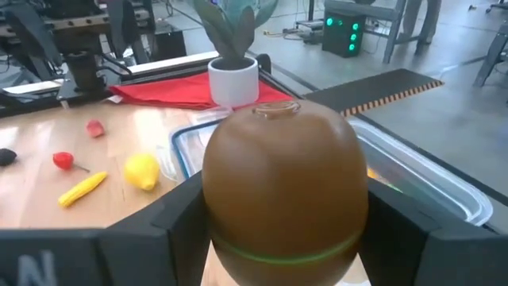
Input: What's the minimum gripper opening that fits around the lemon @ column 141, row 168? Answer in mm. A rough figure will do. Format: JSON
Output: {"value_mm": 41}
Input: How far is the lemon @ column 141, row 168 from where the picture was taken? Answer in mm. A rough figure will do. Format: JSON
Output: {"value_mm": 322}
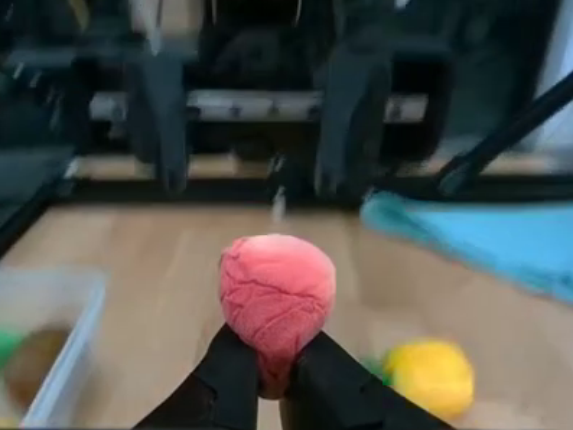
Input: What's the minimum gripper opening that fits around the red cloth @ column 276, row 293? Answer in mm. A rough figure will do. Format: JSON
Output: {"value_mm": 19}
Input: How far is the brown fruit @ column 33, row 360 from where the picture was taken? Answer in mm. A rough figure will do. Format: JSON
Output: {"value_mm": 308}
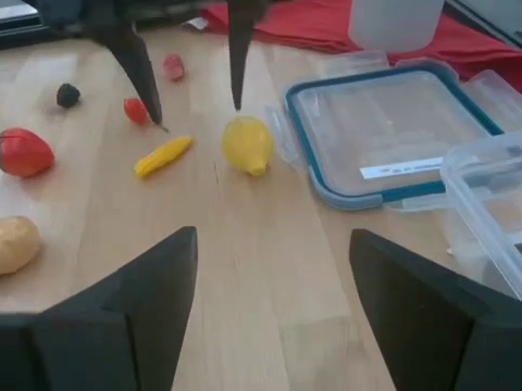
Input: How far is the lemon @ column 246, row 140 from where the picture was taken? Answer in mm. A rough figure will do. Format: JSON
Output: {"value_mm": 286}
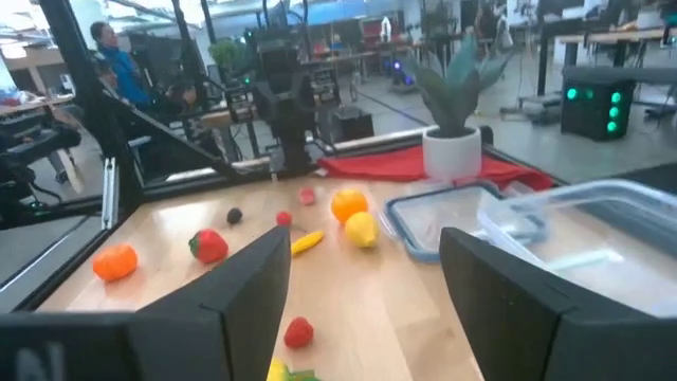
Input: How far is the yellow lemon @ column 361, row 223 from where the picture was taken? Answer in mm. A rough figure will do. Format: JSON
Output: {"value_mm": 434}
